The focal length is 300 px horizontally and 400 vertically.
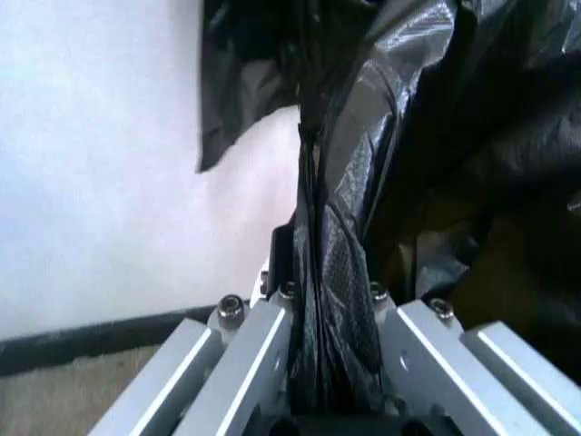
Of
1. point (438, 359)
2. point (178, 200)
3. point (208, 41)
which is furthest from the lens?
point (178, 200)

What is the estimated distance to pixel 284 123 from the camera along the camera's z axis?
1.159 ft

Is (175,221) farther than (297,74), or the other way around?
(175,221)

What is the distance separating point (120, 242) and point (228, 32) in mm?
259

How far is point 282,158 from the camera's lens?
0.376m

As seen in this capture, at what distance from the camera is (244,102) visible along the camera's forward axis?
264mm

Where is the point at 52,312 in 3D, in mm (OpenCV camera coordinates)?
(-319, 93, 392)

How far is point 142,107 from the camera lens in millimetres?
296

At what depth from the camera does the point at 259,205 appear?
1.319 feet

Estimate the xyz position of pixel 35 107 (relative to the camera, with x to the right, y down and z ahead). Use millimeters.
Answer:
(-235, -79, 269)

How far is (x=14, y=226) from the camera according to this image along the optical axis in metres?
0.320

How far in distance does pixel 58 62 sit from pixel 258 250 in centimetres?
28.1

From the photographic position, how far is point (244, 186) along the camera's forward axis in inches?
14.99

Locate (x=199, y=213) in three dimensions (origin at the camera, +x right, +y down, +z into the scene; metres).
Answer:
(-0.116, -0.007, 0.381)

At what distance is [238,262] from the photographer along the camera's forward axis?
1.457 ft

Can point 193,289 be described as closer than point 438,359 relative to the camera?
No

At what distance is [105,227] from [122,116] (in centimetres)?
11.5

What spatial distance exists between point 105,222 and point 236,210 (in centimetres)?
15.7

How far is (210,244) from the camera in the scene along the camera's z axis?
0.411m

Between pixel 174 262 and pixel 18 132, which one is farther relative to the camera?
pixel 174 262

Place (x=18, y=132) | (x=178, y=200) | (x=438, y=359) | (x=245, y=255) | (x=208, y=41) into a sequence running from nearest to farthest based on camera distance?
(x=438, y=359), (x=208, y=41), (x=18, y=132), (x=178, y=200), (x=245, y=255)

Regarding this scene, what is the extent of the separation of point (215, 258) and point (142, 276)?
101 mm

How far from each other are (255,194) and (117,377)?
29.3cm
